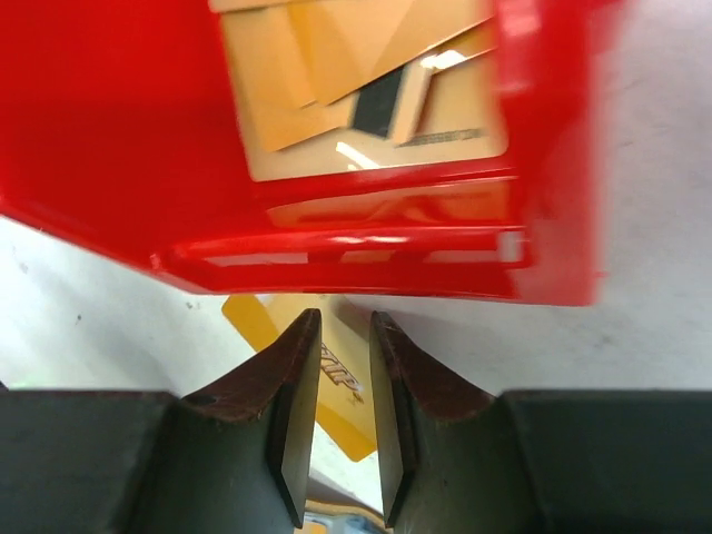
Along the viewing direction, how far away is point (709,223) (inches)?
3.9 inches
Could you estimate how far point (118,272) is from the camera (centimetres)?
21.8 centimetres
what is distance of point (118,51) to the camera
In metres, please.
0.113 metres
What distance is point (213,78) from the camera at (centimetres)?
13.7 centimetres
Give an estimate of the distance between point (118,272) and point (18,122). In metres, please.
0.133 metres
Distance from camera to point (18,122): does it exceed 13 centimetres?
No
